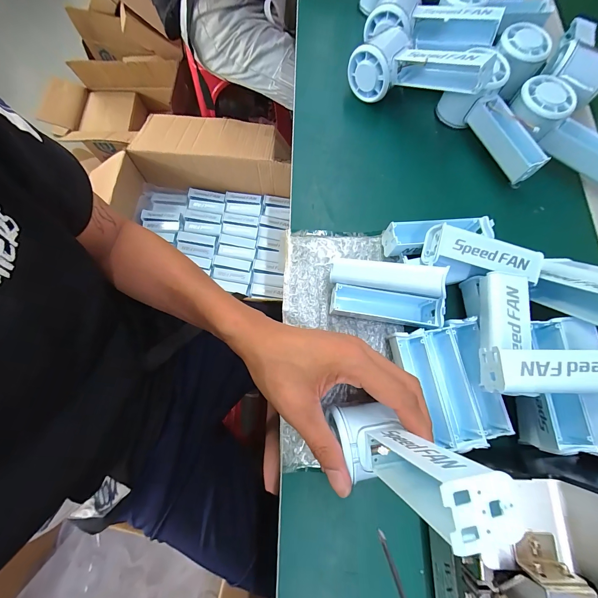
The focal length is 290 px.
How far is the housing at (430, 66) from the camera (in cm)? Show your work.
Edges: (347, 69), (495, 56)
True span ≈ 16.9 cm
Span in pixels = √((495 - 347)² + (69 - 56)²) = 149 px
Depth = focal length · true span / span in pixels = 290 · 16.9 / 149 = 32.9 cm
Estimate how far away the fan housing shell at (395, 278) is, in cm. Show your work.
Edges: (329, 272), (445, 284)
True span ≈ 10.5 cm
Span in pixels = √((445 - 329)² + (284 - 272)²) = 117 px
Depth = focal length · true span / span in pixels = 290 · 10.5 / 117 = 26.0 cm
